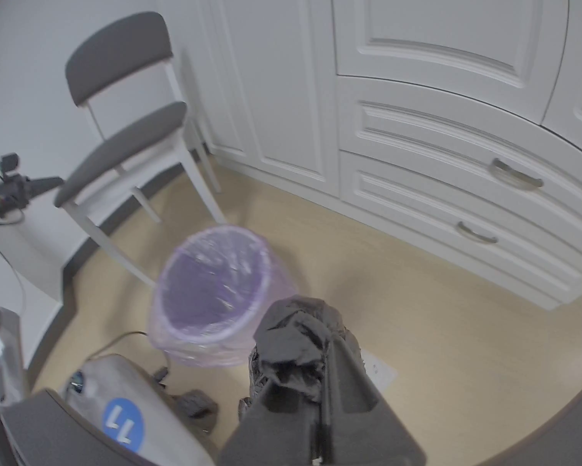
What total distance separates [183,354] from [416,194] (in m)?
0.585

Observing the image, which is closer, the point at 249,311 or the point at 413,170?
the point at 249,311

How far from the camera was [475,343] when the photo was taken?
0.333 meters

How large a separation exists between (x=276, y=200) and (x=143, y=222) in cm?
73.1

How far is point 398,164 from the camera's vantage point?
400 mm

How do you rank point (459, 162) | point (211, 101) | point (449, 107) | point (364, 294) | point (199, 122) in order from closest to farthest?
point (449, 107), point (459, 162), point (364, 294), point (211, 101), point (199, 122)

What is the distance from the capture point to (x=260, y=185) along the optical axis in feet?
2.960

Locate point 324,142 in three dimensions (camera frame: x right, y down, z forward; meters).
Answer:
(0.086, -0.247, 0.509)

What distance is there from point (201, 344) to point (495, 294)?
738 mm

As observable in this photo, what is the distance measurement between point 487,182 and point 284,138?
0.557m

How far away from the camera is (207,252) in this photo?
0.417 metres

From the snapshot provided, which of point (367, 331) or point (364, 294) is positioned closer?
point (367, 331)

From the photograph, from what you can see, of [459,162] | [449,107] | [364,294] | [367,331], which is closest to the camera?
[449,107]

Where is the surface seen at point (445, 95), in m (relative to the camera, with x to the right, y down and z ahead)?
(0.255, -0.238, 0.233)

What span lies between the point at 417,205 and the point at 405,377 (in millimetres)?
421

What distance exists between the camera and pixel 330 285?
0.540 metres

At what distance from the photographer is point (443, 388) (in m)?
0.300

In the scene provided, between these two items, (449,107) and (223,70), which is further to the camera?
(223,70)

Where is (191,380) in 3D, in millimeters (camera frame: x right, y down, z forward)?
(-278, 389, 434)

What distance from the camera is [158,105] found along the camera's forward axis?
2.768 feet

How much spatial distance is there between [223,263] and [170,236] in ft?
1.787

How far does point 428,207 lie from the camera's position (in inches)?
16.53

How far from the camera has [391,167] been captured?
42.4 centimetres
